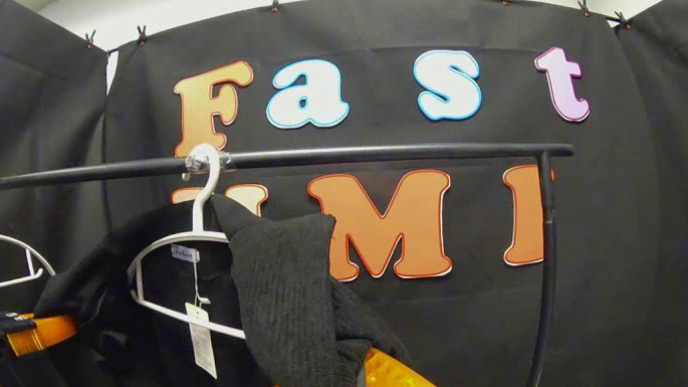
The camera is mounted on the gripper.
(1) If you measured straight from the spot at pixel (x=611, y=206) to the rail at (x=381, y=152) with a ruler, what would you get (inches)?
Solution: Approximately 37.3 inches.
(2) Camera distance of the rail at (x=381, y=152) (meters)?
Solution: I'd say 0.346 meters.
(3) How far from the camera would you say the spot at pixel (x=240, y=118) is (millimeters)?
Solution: Its depth is about 942 millimeters.
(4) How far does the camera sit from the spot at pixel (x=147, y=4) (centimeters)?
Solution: About 96.3 centimeters from the camera.
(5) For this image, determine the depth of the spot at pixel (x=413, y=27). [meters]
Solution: I'd say 0.910 meters.
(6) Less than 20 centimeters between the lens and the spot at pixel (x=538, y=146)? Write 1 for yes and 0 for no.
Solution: 0
